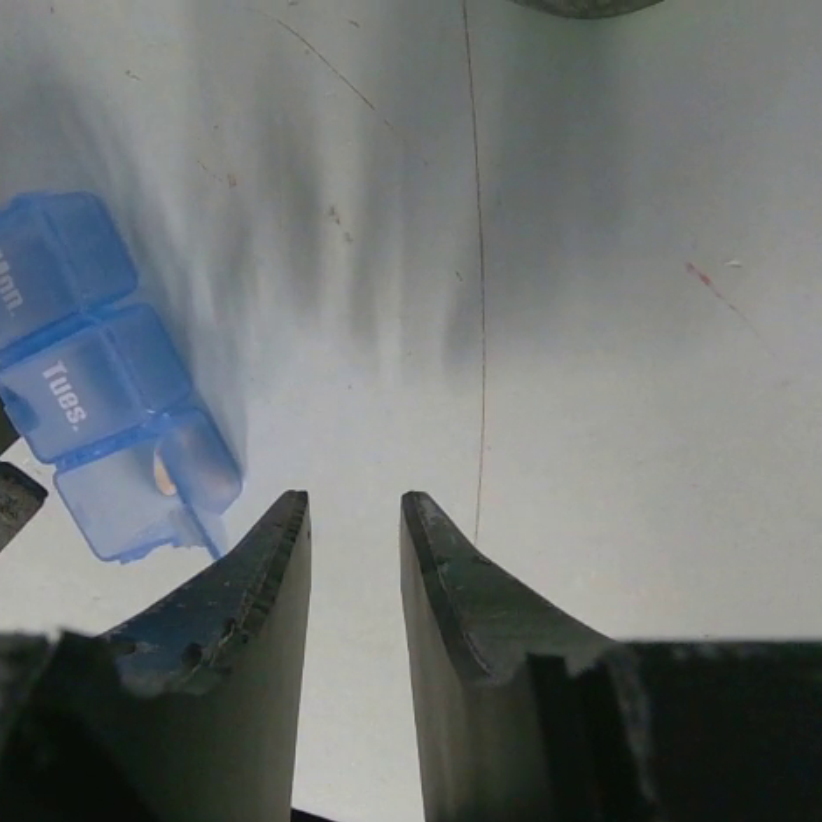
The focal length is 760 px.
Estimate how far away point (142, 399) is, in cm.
17.0
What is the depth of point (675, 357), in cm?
14.1
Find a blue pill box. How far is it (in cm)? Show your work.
Position in the image: (34, 271)
Endpoints: (2, 208), (177, 545)
Span in pixels = √((177 − 2)² + (545 − 208)²) = 380 px
True span ≈ 8.6 cm
Depth = focal length × true span ÷ span in pixels = 760 × 8.6 ÷ 380 = 17.2 cm
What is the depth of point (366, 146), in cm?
14.8
